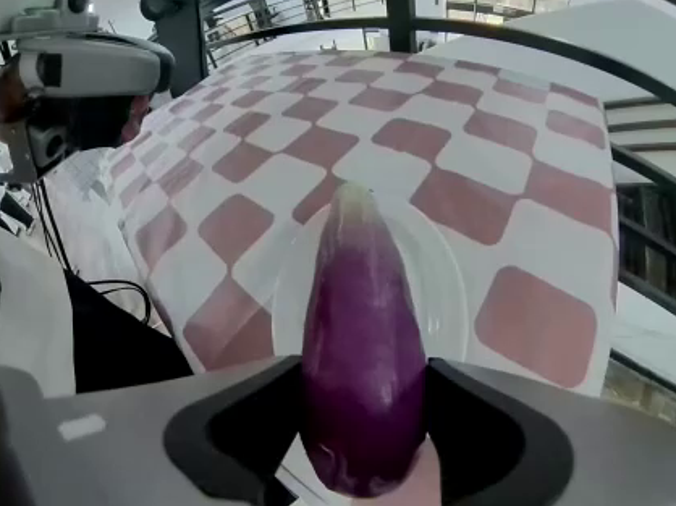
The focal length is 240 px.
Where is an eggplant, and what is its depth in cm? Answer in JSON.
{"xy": [361, 427], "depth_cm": 7.5}
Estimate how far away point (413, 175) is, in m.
0.235
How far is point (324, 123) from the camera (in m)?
0.316
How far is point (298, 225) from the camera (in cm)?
21.9
